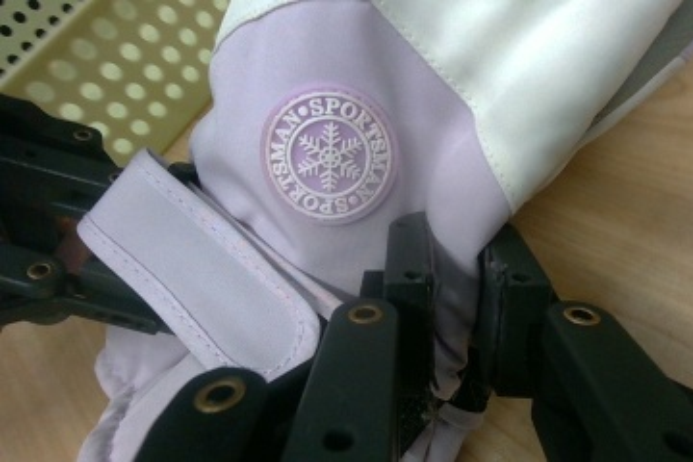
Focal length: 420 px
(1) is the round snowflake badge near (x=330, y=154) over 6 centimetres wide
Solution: No.
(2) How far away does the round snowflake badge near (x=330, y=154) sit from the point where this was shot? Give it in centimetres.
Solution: 8
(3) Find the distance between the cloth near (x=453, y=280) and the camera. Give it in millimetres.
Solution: 92
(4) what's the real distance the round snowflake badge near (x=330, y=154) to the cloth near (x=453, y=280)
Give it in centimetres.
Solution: 4
